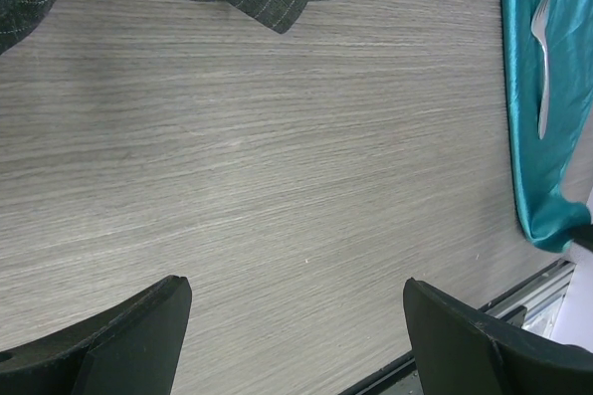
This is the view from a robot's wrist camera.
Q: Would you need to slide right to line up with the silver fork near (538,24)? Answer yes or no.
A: Yes.
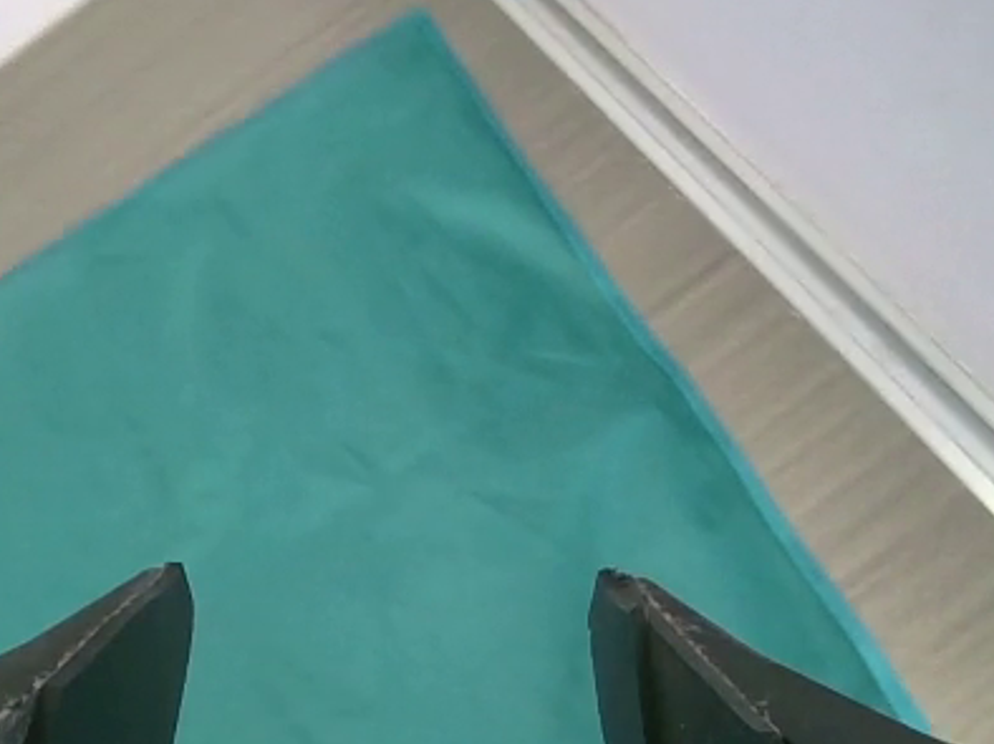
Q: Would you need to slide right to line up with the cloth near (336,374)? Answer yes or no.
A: No.
